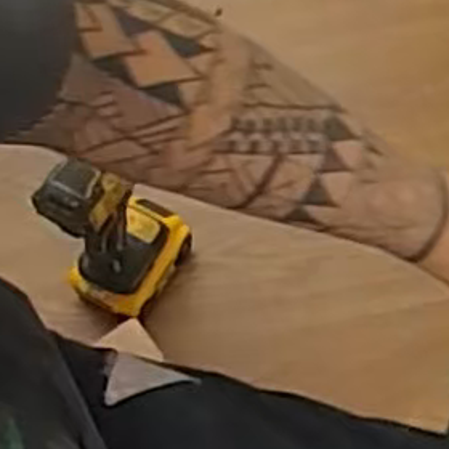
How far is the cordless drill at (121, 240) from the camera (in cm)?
96.7
